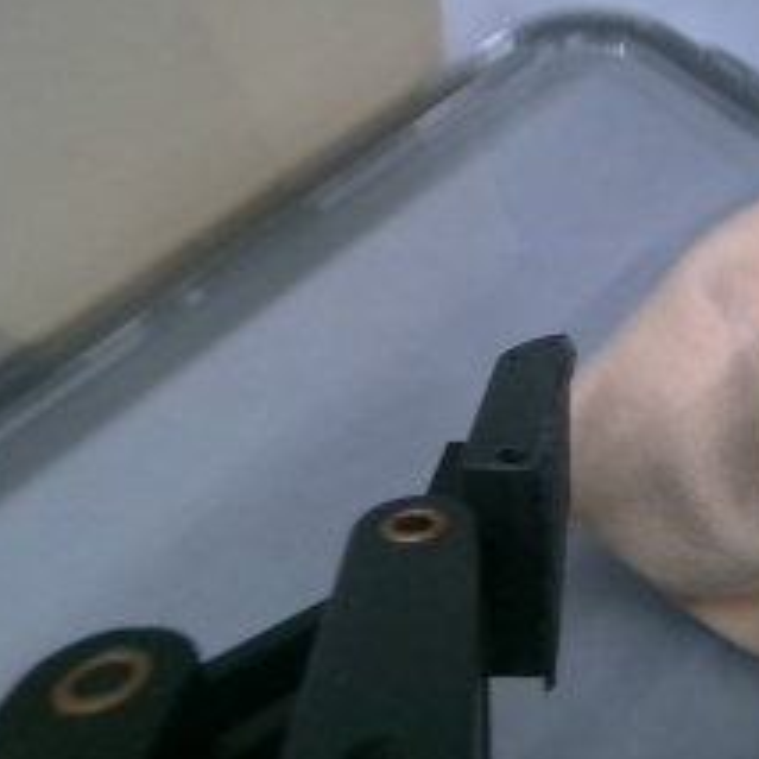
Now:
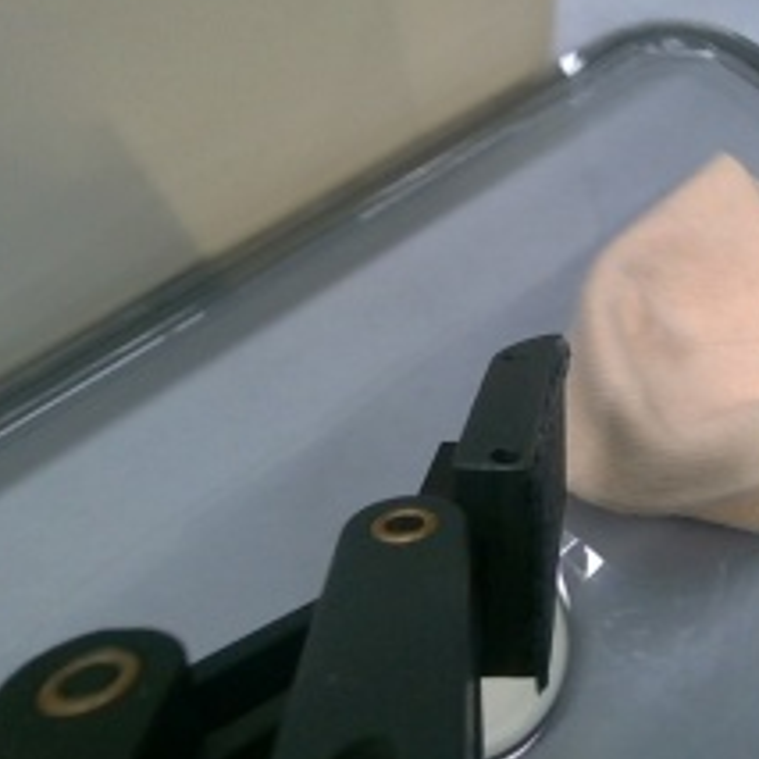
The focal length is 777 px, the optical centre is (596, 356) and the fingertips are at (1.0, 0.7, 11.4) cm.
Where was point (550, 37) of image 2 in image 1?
[437, 39]
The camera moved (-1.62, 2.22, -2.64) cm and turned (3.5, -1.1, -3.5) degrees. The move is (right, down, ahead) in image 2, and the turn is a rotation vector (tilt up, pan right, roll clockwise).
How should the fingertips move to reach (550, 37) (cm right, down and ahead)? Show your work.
In image 1: (437, 39)
Lens distortion: small
With the camera's turn undone = (437, 39) rotated by (-3.5, 1.1, 3.5) degrees = (474, 86)
Parallax in x = 474 - 550 = -76 px
Pixels from centre = 474 - 596 = -122 px
Depth = (focal length × move right - pixels from centre × move ahead) / parallax = (777 × (-1.62) - (-122) × (-2.64)) / (-76) = (-1258.74 - 322.08) / (-76) = -1580.82 / (-76) = 20.8 cm
Right of the camera = (x - centre x) × depth / focal length = (550 - 596) × 20.8 / 777 = -1.2 cm
Down from the camera = (y - centre y) × depth / focal length = (37 - 356) × 20.8 / 777 = -8.5 cm
Offset = (right, down, depth) - fingertips = (-1.2, -8.5, 20.8) - (1.0, 0.7, 11.4) = (-2.2, -9.2, 9.4) cm
Between the fingers? no
